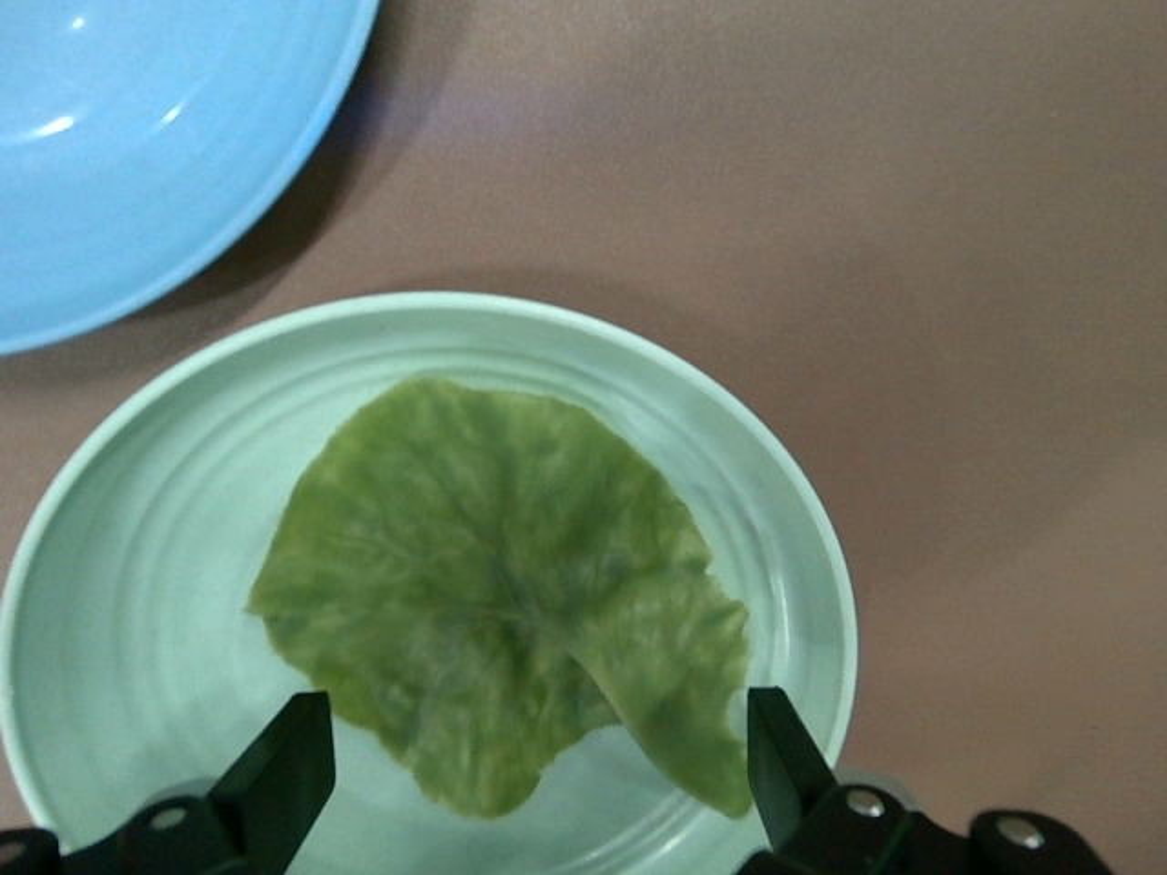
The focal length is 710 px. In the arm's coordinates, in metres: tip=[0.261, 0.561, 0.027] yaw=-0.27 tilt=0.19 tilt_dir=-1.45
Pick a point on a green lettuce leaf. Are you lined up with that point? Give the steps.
Green lettuce leaf: pixel (484, 573)
Spot straight below the gripper: (540, 660)
Error right in the image ~ -0.012 m
Error up in the image ~ 0.026 m
Image right, in the arm's axes = (cos(yaw), sin(yaw)) = (cos(-0.27), sin(-0.27)) = (0.964, -0.267)
Image up, in the arm's axes = (-sin(yaw), cos(yaw)) = (0.267, 0.964)
Move = error right * image right + error up * image up = -0.012 * (0.964, -0.267) + 0.026 * (0.267, 0.964) = (-0.005, 0.028) m
Goal = tip + move = (0.261, 0.561) + (-0.005, 0.028) = (0.256, 0.589) m
Distance to move = sqrt((-0.005)**2 + 0.028**2) = 0.028 m
Lined up (within 0.02 m)? 0.028 >= 0.02, so no
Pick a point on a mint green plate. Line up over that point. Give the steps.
Mint green plate: pixel (143, 679)
Spot straight below the gripper: (540, 660)
Error right in the image ~ -0.099 m
Error up in the image ~ -0.002 m
Image right, in the arm's axes = (cos(yaw), sin(yaw)) = (cos(-0.27), sin(-0.27)) = (0.964, -0.267)
Image up, in the arm's axes = (-sin(yaw), cos(yaw)) = (0.267, 0.964)
Move = error right * image right + error up * image up = -0.099 * (0.964, -0.267) + (-0.002) * (0.267, 0.964) = (-0.096, 0.025) m
Goal = tip + move = (0.261, 0.561) + (-0.096, 0.025) = (0.165, 0.586) m
Distance to move = sqrt((-0.096)**2 + 0.025**2) = 0.099 m
Lined up already (within 0.02 m)? 0.099 >= 0.02, so no
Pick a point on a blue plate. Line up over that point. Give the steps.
Blue plate: pixel (159, 123)
Spot straight below the gripper: (540, 660)
Error right in the image ~ -0.072 m
Error up in the image ~ 0.125 m
Image right, in the arm's axes = (cos(yaw), sin(yaw)) = (cos(-0.27), sin(-0.27)) = (0.964, -0.267)
Image up, in the arm's axes = (-sin(yaw), cos(yaw)) = (0.267, 0.964)
Move = error right * image right + error up * image up = -0.072 * (0.964, -0.267) + 0.125 * (0.267, 0.964) = (-0.036, 0.140) m
Goal = tip + move = (0.261, 0.561) + (-0.036, 0.140) = (0.225, 0.701) m
Distance to move = sqrt((-0.036)**2 + 0.140**2) = 0.145 m
Lined up already (within 0.02 m)? 0.145 >= 0.02, so no
